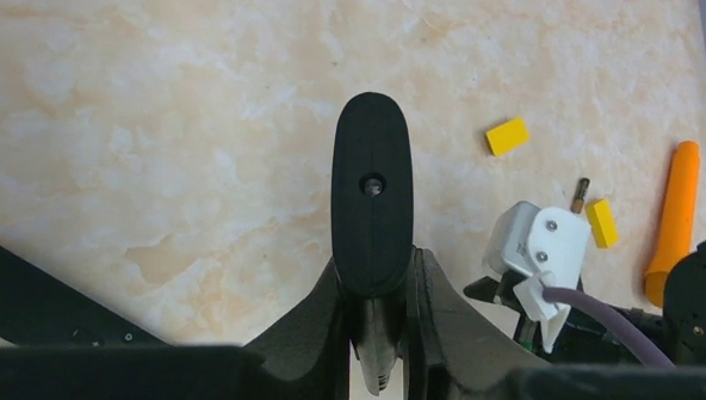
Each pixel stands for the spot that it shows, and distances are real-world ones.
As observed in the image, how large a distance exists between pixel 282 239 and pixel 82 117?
14.8cm

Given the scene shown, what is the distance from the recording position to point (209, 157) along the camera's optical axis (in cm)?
35.9

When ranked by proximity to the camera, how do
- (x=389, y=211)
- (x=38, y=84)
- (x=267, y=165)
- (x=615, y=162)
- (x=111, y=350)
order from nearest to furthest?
(x=111, y=350) < (x=389, y=211) < (x=38, y=84) < (x=267, y=165) < (x=615, y=162)

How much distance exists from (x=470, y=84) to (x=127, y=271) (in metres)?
0.340

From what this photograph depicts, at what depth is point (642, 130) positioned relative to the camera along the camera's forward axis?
63.0cm

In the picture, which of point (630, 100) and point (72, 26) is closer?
point (72, 26)

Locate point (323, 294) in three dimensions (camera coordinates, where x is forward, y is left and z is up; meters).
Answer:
(0.116, 0.006, -0.021)

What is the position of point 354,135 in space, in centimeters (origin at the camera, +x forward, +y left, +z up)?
(9.6, 0.0, 1.2)

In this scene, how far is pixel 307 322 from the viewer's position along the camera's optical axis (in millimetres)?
98

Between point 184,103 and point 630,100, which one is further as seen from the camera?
point 630,100

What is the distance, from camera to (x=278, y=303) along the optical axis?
14.52 inches

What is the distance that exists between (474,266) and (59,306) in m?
0.320

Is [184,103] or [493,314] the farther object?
[493,314]

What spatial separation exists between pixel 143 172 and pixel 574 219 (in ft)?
0.862

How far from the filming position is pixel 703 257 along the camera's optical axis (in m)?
0.231

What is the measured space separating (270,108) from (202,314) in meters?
0.154

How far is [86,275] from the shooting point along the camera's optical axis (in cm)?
31.4

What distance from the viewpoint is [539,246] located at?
26.0 centimetres

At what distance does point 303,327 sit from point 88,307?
0.253 metres

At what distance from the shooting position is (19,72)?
1.021ft

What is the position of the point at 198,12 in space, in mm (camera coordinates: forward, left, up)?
(369, 109, 132)

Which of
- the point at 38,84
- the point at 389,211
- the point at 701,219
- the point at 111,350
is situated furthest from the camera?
the point at 701,219

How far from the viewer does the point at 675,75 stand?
2.279 feet
